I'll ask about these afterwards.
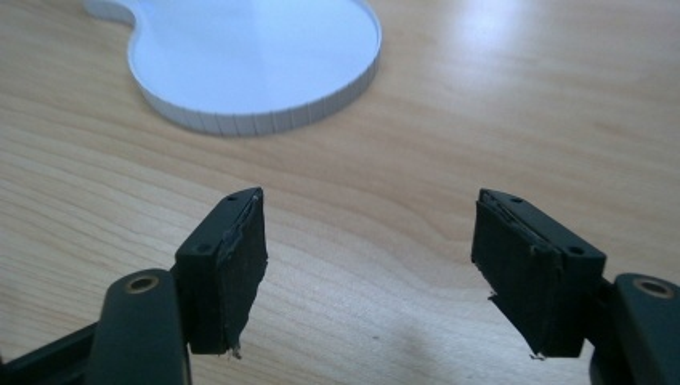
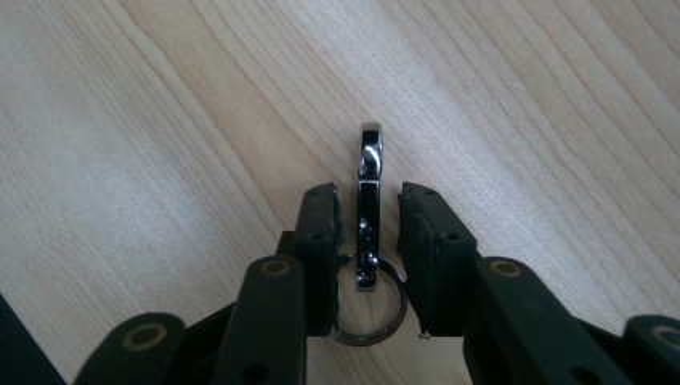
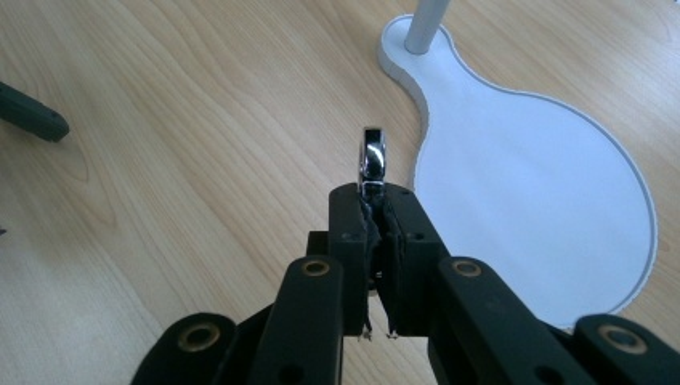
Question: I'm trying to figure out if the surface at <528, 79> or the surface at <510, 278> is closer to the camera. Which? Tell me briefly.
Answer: That's the surface at <510, 278>.

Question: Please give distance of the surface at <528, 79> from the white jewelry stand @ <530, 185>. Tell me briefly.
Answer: That's roughly 0.103 m.

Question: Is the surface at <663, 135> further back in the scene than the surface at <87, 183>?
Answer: Yes.

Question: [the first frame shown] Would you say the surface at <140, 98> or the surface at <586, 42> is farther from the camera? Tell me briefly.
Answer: I think the surface at <586, 42>.

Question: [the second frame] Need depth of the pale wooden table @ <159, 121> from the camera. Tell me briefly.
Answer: 0.115 m or so.

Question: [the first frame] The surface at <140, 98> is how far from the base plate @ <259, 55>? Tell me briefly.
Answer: Just about 0.080 m.

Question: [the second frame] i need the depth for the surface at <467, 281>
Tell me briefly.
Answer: Its depth is about 0.072 m.

